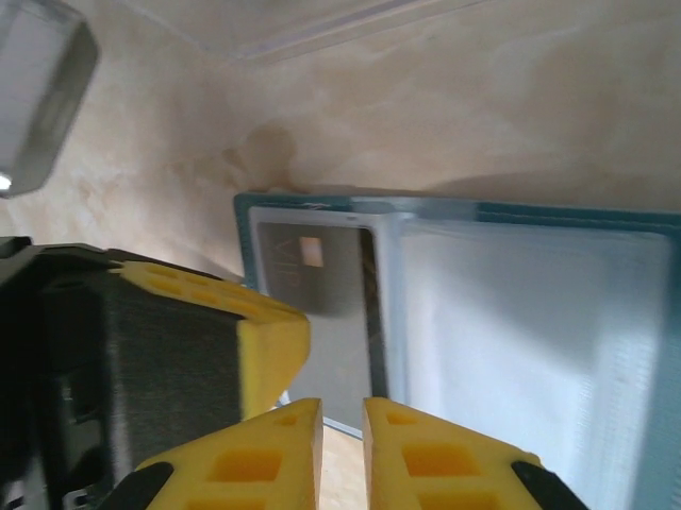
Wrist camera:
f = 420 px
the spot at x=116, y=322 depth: 4 inches
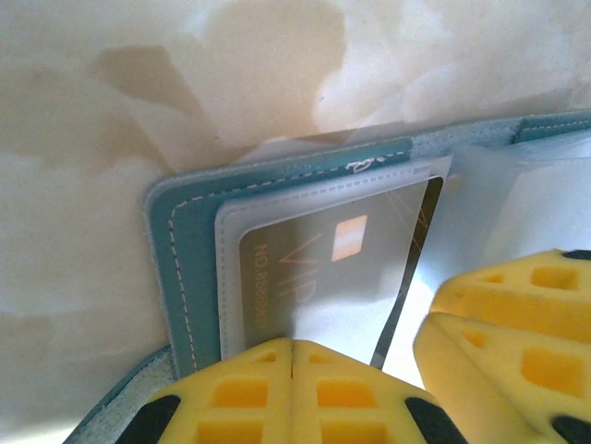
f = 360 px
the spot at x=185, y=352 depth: 3 inches
